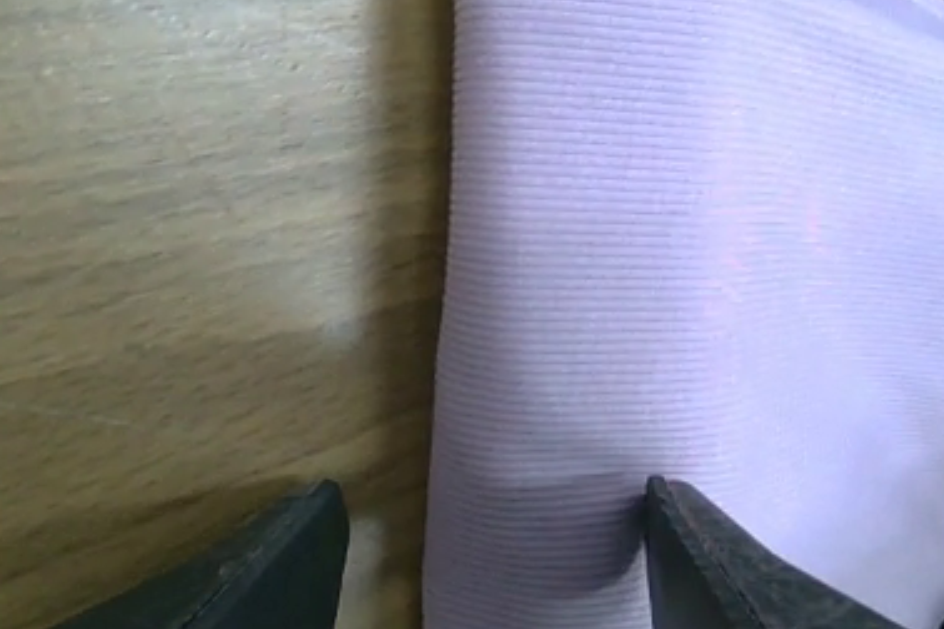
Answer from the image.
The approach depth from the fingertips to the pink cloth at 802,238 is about 2 in.
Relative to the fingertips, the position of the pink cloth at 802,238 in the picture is higher.
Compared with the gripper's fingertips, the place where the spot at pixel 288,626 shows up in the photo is lower.
